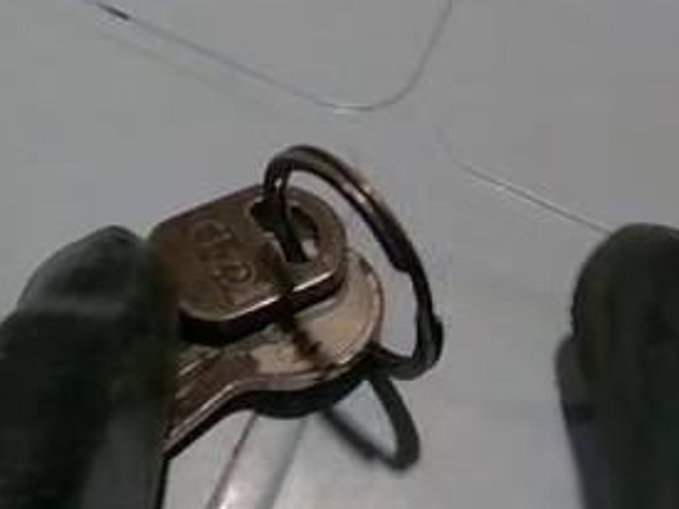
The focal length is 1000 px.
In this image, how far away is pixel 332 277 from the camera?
0.364 ft

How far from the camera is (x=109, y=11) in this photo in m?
0.145

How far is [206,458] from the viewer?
0.102 m

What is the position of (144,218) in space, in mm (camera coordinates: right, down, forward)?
(-24, -4, 120)

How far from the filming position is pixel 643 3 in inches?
6.16

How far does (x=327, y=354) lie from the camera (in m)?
0.106

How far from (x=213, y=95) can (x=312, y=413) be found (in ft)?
0.164

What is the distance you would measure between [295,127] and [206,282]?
0.031 metres

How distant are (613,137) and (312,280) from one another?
5.1 centimetres

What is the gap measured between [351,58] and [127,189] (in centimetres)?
3.9

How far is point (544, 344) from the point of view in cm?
11.4

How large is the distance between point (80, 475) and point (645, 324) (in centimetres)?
5.2

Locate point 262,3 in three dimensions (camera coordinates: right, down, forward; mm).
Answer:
(-12, -37, 148)

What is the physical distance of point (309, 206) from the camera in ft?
0.399

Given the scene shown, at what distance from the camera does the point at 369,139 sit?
0.132 meters

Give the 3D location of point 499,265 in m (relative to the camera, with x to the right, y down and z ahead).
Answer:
(0.019, 0.001, 0.121)

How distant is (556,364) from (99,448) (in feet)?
0.180

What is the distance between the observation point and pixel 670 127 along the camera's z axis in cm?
13.9
